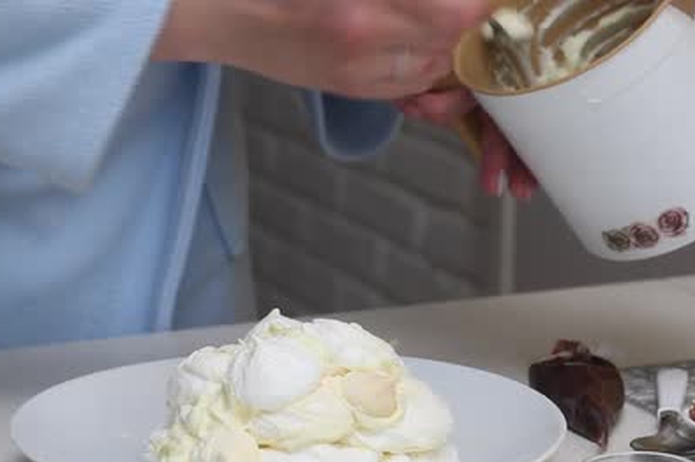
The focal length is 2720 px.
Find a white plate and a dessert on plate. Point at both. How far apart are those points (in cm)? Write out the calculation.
White plate: pixel (133, 406), depth ≈ 157.6 cm
Dessert on plate: pixel (302, 420), depth ≈ 139.0 cm
Offset across the image ≈ 11.0 cm
Depth offset = 157.6 - 139.0 = 18.6 cm
Distance = √(offset across the image² + depth offset²) = √(11.0² + 18.6²) = 21.6 cm
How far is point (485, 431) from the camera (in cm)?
154.3
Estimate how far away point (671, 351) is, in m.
1.802
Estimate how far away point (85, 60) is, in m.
1.559
